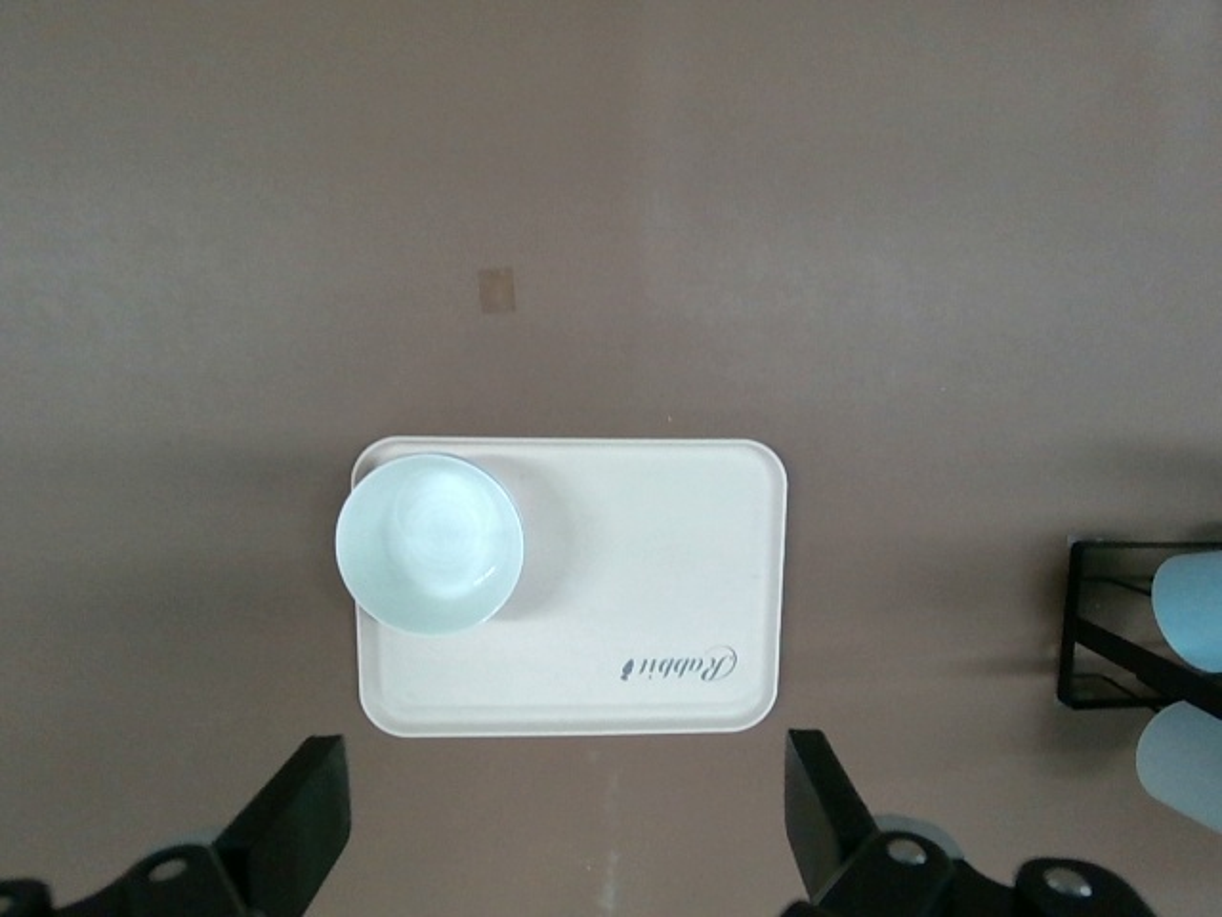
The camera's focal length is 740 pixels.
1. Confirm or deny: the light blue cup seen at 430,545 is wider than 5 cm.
Yes.
